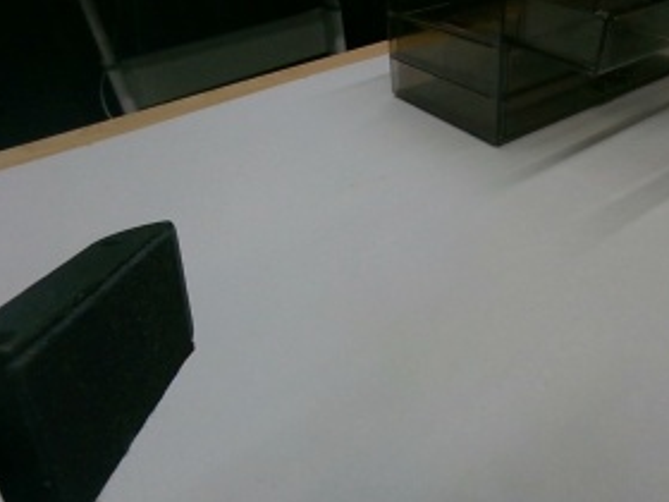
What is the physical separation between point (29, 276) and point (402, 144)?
252 mm

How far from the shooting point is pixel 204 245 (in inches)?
12.56

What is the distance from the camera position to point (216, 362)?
0.794 ft

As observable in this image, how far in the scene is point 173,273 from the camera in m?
0.09

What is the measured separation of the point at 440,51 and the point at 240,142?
171 millimetres

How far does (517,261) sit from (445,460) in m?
0.12

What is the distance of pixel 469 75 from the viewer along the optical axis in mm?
357

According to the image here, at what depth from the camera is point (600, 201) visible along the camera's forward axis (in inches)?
11.49

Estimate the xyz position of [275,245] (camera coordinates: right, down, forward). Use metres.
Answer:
(-0.033, -0.003, 0.308)

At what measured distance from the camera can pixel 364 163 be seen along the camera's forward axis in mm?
370

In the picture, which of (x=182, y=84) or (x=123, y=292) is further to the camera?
(x=182, y=84)

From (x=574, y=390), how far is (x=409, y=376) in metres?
0.07

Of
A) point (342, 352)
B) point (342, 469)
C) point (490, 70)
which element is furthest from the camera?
point (490, 70)

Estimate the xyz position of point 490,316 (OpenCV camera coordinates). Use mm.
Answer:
(73, 31, 235)

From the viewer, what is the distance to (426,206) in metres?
0.32

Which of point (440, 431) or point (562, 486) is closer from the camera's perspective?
point (562, 486)

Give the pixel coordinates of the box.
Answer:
[541,58]

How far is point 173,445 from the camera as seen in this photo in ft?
0.69
